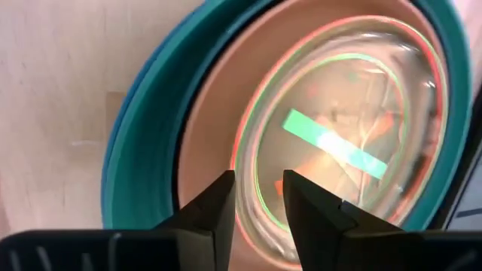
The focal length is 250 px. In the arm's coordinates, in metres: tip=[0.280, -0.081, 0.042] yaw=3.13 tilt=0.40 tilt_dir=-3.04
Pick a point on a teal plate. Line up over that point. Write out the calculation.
Teal plate: at (143, 135)
Where the gripper would land: (242, 158)
Offset right in the image ≈ -0.047 m
Offset up in the image ≈ 0.019 m
Image right, in the arm's axes = (cos(yaw), sin(yaw)) = (cos(3.13), sin(3.13)) = (-1.000, 0.012)
Image up, in the arm's axes = (-sin(yaw), cos(yaw)) = (-0.012, -1.000)
Move = offset right × image right + offset up × image up = -0.047 × (-1.000, 0.012) + 0.019 × (-0.012, -1.000) = (0.047, -0.020) m
Target = tip + move = (0.280, -0.081) + (0.047, -0.020) = (0.327, -0.101) m
Distance to move = √(0.047² + (-0.020)²) = 0.051 m
Lined up before moving (within 0.02 m)? 0.051 ≥ 0.02, so no
